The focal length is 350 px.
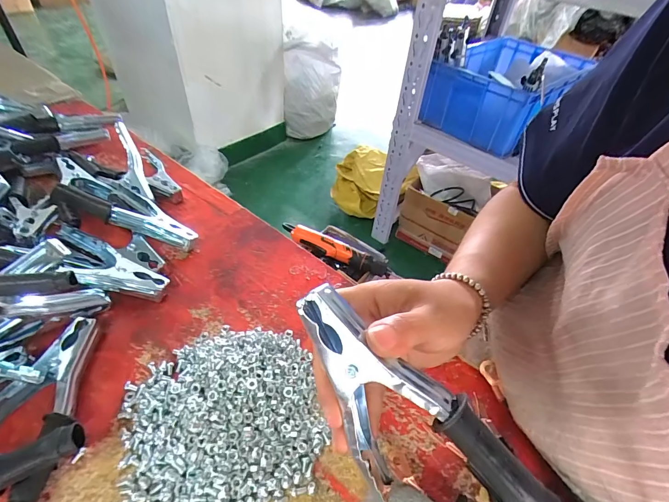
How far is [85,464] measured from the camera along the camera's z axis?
0.258m

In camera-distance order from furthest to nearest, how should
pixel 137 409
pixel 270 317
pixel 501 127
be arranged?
pixel 501 127, pixel 270 317, pixel 137 409

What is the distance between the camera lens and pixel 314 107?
2.269 metres

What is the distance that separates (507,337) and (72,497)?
0.353m

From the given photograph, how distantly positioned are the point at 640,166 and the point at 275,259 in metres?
0.335

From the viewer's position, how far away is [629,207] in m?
0.193

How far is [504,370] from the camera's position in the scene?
0.279 metres

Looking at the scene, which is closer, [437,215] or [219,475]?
[219,475]

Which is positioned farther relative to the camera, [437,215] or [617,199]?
[437,215]

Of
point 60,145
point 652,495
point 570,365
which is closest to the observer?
point 652,495

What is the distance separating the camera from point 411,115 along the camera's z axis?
1.208 meters

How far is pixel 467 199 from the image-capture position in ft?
5.050

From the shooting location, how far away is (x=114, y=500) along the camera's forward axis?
244 millimetres

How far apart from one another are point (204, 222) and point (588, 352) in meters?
0.416

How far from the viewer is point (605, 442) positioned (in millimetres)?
189

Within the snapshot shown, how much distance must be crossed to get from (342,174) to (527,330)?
5.448 ft

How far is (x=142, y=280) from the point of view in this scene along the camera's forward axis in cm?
35.0

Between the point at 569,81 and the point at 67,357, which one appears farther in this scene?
the point at 569,81

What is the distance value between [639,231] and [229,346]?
30.3 centimetres

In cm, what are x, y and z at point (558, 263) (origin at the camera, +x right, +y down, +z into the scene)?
(21.8, 1.2, 34.1)

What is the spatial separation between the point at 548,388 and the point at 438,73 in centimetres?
111.1

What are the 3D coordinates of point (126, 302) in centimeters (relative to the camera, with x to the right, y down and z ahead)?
(-21.3, 5.3, 35.8)

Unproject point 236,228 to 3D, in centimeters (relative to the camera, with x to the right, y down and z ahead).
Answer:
(-12.7, -2.9, 45.6)
